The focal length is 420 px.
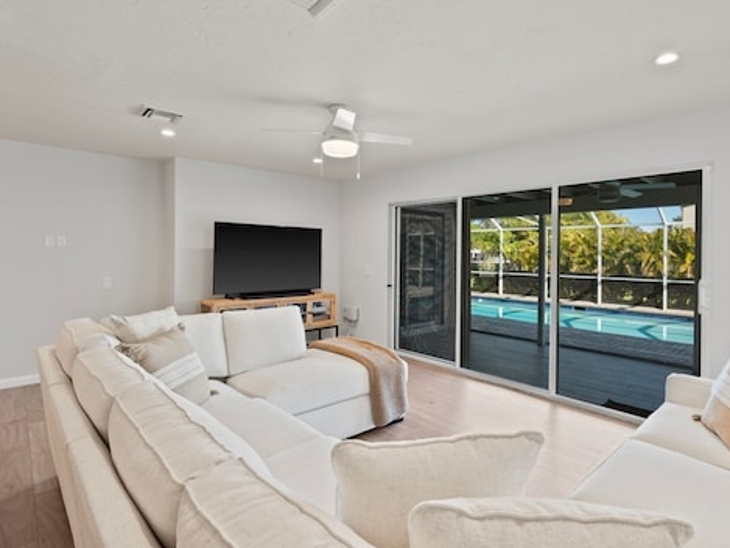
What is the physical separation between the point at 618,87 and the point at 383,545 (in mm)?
2825

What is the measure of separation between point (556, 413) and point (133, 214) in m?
4.83

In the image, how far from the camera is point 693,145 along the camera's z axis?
109 inches

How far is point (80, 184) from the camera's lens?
468 cm

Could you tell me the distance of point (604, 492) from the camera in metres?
1.38

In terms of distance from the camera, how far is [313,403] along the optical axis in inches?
109

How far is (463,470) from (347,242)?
207 inches

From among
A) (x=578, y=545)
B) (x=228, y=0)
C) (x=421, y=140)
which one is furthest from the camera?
(x=421, y=140)

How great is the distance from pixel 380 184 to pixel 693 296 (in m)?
3.67

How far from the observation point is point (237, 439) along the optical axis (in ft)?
5.36

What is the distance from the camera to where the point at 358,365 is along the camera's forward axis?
3115 millimetres

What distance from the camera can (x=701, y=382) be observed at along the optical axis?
2.15 m

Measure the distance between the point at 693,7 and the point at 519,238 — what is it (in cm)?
262

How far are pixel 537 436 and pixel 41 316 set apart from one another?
16.8ft

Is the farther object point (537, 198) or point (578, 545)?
point (537, 198)

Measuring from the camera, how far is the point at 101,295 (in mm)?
4862

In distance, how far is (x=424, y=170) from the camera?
486 centimetres

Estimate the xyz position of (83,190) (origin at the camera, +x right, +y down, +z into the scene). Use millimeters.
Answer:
(-2878, -871, 4699)

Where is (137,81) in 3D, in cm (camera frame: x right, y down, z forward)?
(-138, -119, 275)

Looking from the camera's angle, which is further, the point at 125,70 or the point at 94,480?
the point at 125,70

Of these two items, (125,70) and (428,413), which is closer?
(125,70)

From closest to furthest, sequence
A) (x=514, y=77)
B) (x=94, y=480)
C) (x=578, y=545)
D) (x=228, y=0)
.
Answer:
(x=578, y=545)
(x=94, y=480)
(x=228, y=0)
(x=514, y=77)

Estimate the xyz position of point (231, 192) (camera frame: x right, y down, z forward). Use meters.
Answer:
(-1.55, -0.98, 5.18)
